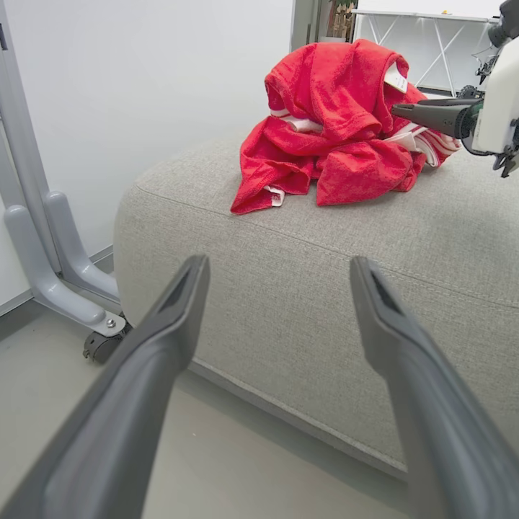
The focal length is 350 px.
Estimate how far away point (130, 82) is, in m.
0.70
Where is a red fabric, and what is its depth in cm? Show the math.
Location: (325, 81)
Opposite edges: (317, 43), (333, 204)
Span in pixels = √((333 − 317)² + (204 − 43)²) = 162 px
True span ≈ 17.5 cm
Depth = focal length × true span ÷ span in pixels = 350 × 17.5 ÷ 162 = 37.8 cm
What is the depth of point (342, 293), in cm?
32.9
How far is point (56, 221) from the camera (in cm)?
62.5
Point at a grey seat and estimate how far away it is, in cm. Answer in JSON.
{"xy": [460, 236], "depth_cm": 33.2}
